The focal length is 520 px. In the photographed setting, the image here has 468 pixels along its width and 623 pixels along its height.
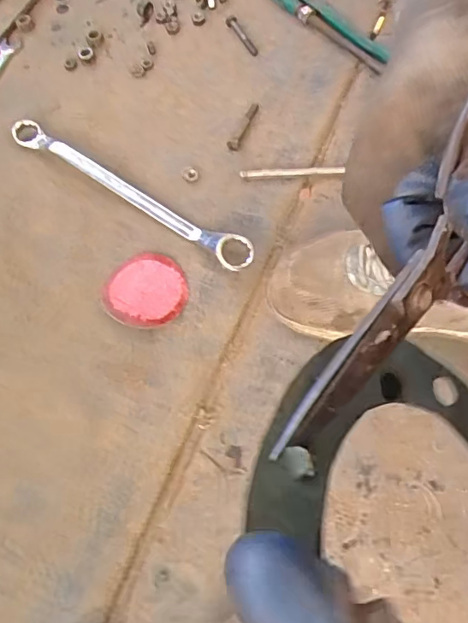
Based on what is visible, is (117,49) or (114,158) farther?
(117,49)

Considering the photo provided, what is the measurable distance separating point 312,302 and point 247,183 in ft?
0.654

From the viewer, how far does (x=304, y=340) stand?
1.922ft

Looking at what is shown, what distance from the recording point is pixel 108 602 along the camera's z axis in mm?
498

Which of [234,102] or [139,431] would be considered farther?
[234,102]

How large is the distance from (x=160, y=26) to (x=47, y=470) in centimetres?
64.6

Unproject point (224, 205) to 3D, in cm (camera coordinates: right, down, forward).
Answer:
(-1.2, -13.2, 64.5)

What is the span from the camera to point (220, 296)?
608mm

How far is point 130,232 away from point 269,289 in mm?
192

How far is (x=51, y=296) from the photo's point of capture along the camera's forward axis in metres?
0.607

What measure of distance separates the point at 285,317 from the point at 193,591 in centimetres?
28.0

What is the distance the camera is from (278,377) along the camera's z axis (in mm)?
574

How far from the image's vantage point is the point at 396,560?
0.514 m

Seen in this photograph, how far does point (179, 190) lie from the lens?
0.657 m

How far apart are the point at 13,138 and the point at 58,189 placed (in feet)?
0.345

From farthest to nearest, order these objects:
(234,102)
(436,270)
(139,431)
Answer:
1. (234,102)
2. (139,431)
3. (436,270)

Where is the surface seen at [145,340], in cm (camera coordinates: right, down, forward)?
(-9.9, 3.2, 58.4)

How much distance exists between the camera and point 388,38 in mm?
765

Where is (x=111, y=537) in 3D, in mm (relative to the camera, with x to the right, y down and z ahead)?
(-119, 220, 516)

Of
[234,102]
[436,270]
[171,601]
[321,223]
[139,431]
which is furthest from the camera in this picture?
[234,102]

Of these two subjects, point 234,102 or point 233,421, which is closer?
point 233,421

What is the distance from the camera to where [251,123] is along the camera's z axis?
2.294 ft

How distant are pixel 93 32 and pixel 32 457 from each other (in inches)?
24.24
